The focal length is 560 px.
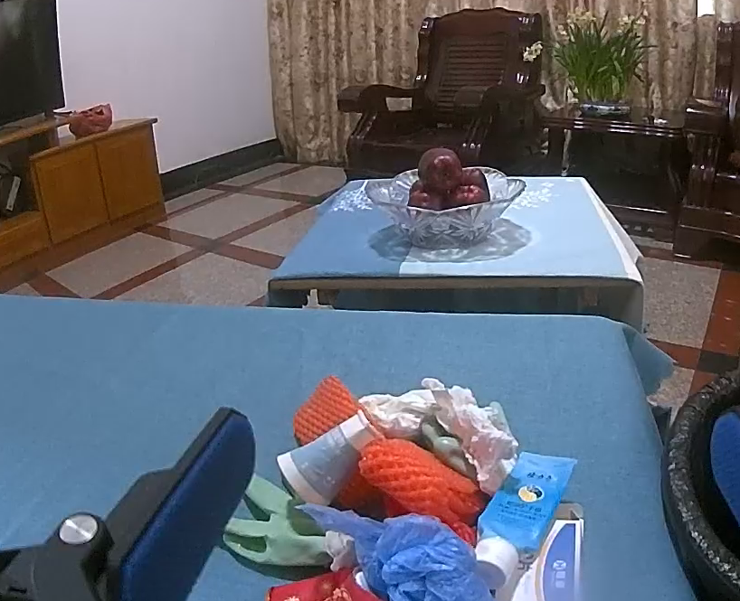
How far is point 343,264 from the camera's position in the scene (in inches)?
35.19

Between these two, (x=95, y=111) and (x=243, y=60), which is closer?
(x=95, y=111)

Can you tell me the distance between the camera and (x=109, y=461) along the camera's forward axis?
51.3cm

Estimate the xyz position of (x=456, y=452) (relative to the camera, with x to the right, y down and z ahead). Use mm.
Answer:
(65, 121, 429)

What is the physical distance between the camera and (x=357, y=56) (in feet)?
11.42

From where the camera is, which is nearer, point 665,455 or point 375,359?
point 665,455

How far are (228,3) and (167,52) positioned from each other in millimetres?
654

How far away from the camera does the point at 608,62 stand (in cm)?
199.6

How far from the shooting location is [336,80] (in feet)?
12.06

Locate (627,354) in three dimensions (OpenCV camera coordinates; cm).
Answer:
(28.9, 6.5, 58.2)

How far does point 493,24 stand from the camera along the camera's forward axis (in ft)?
8.72

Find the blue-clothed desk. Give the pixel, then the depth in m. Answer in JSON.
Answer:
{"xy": [30, 393], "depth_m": 0.632}

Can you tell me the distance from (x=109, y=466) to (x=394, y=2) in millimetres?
3347

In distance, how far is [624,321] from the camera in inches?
30.56

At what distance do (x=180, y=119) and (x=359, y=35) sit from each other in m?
1.33

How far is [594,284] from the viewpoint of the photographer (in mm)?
764

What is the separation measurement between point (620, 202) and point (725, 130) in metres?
0.58

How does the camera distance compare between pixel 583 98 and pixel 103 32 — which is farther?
pixel 103 32
